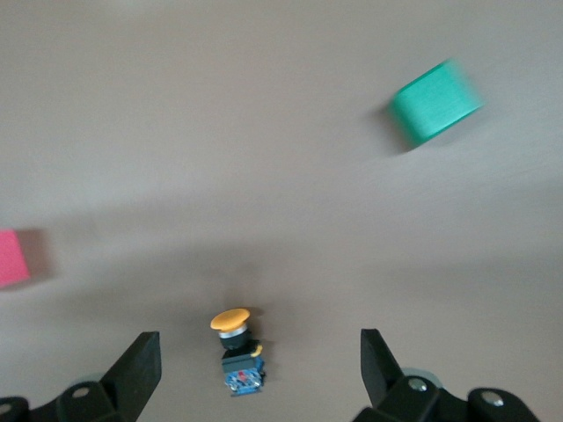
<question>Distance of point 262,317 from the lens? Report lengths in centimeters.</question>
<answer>35.5 centimeters.</answer>
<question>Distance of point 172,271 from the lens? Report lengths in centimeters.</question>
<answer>36.7 centimeters.</answer>
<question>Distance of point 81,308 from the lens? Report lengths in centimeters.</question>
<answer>38.4 centimeters.</answer>
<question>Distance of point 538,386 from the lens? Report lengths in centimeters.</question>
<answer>31.8 centimeters.</answer>
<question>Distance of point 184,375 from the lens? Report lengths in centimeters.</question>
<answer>36.9 centimeters.</answer>
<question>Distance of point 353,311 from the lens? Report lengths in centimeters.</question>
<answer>34.1 centimeters.</answer>
